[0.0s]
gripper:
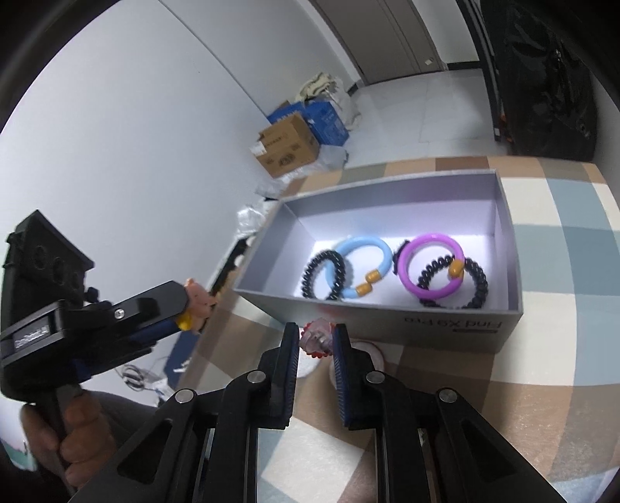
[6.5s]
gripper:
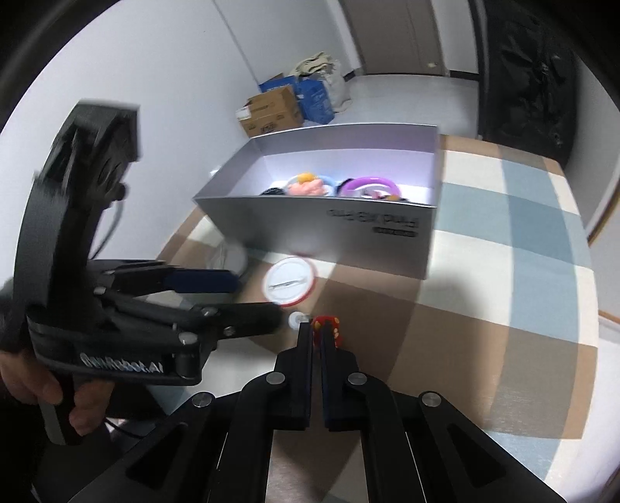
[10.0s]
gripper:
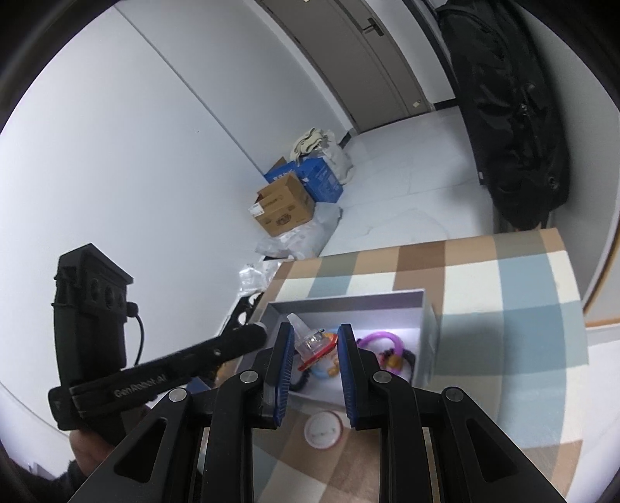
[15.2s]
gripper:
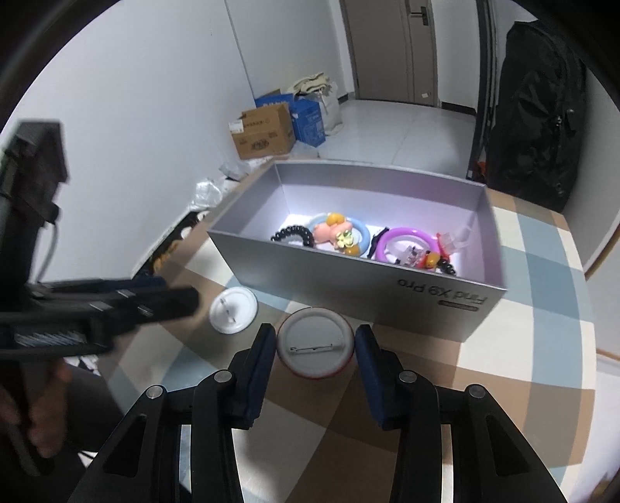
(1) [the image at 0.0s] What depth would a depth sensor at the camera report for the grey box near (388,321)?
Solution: 0.117 meters
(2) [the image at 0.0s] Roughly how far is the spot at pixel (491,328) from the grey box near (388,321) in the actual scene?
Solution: 0.054 meters
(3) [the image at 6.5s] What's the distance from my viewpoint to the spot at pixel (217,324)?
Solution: 0.103 meters
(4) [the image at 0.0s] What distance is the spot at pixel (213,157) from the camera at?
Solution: 0.953 meters
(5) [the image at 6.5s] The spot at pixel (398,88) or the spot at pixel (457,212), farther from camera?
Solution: The spot at pixel (398,88)
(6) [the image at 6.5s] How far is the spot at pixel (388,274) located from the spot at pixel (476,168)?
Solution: 0.155 meters
